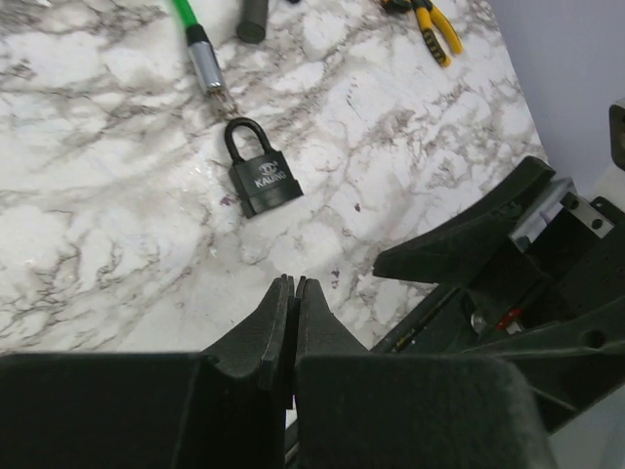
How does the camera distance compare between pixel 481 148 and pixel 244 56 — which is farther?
pixel 481 148

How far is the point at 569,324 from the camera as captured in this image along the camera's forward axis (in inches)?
6.76

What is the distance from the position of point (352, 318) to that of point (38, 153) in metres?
0.309

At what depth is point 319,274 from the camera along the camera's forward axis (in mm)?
390

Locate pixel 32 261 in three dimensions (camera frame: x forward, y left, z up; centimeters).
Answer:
(26.1, 19.5, -1.5)

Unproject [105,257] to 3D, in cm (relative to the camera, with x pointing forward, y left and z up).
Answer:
(28.6, 15.8, -1.4)

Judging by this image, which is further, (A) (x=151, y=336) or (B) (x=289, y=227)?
(B) (x=289, y=227)

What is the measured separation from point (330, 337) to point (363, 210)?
0.353 metres

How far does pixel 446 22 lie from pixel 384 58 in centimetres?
13.7

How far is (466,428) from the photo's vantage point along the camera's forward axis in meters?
0.030

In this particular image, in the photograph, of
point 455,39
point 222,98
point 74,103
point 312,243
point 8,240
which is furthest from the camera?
point 455,39

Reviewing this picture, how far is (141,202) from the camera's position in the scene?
0.304 metres

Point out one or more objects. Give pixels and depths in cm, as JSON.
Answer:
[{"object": "padlock", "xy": [262, 183], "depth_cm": 33.6}]

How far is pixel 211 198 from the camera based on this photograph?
0.337 metres

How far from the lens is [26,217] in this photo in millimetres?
262

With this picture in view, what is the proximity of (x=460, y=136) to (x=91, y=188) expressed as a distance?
47.2 cm

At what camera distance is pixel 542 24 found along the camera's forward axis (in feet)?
2.038

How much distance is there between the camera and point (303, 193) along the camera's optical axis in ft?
1.175
